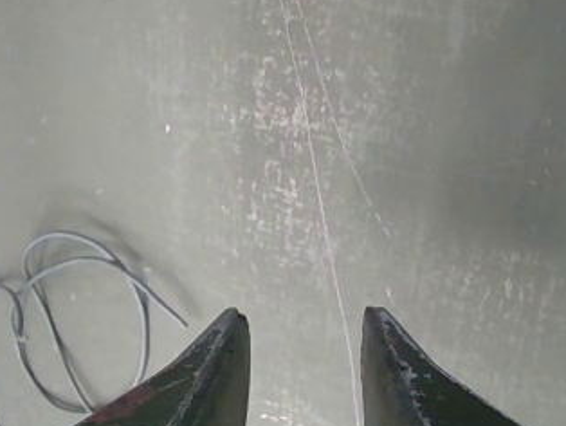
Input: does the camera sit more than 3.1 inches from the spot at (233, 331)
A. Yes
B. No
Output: A
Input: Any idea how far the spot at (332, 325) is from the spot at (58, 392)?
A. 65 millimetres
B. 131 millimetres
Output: B
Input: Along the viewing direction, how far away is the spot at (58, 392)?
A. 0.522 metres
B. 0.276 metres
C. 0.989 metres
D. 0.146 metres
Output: B
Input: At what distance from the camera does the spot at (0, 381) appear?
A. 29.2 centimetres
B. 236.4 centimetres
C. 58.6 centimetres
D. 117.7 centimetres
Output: A
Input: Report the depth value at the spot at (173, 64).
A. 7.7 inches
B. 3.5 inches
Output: A
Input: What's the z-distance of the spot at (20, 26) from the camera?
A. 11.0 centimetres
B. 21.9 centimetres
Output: B
